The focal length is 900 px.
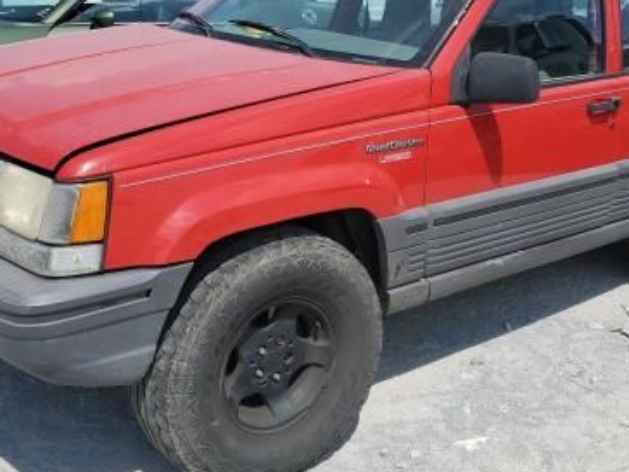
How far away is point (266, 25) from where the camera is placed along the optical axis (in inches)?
145

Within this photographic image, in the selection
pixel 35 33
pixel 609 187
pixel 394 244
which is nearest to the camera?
pixel 394 244

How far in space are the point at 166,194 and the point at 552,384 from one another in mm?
2099

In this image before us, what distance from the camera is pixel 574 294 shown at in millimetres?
4920

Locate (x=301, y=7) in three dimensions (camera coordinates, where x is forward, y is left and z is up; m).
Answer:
(3.76, 0.05, 0.96)

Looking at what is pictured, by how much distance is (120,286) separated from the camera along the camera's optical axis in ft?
8.40

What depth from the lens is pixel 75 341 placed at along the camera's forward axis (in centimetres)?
255

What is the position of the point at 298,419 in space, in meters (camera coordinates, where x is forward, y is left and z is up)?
(3.15, 0.06, -0.63)

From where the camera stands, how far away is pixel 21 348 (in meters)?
2.55

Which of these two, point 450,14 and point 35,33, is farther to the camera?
point 35,33

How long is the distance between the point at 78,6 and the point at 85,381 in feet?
14.5

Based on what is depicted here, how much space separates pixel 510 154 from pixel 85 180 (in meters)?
1.74

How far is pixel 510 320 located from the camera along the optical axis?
454 cm

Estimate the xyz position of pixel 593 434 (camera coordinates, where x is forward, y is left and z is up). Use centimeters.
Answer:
(352, -109, -78)

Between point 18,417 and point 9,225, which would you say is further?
point 18,417

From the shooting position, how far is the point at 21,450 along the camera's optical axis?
10.8ft

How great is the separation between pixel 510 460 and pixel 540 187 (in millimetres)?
1110

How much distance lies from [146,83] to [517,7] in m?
1.53

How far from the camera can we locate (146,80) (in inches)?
119

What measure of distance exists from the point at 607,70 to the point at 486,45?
0.79 m

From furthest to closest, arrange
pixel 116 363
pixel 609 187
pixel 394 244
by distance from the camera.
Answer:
pixel 609 187 → pixel 394 244 → pixel 116 363

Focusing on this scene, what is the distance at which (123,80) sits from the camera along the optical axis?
119 inches

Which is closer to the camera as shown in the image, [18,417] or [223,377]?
[223,377]
